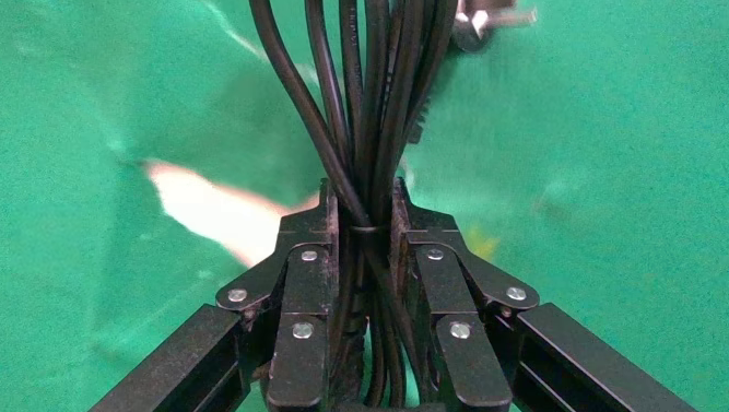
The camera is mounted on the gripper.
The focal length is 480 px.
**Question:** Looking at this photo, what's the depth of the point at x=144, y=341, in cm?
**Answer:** approx. 25 centimeters

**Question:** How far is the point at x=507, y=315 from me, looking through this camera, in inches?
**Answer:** approx. 4 inches

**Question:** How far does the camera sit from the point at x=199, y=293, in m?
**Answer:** approx. 0.24 meters

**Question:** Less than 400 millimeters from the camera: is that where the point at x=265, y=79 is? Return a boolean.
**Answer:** true

